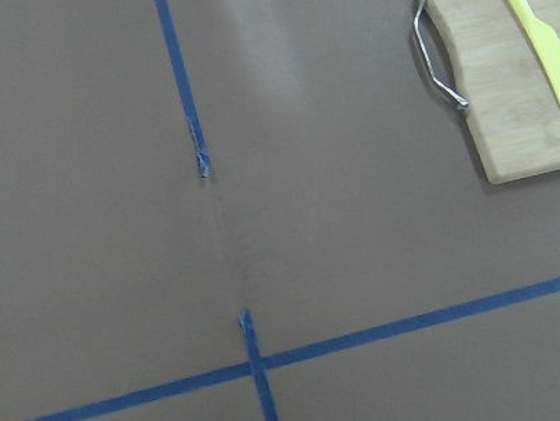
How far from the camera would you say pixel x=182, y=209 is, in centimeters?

49.8 cm.

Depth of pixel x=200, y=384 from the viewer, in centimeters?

45.9 cm.

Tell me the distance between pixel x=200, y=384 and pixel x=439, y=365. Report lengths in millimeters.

174 mm.

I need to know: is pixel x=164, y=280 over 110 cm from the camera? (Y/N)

N.

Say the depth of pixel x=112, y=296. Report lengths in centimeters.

47.7 cm.

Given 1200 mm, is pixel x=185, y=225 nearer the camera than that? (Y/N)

Y.

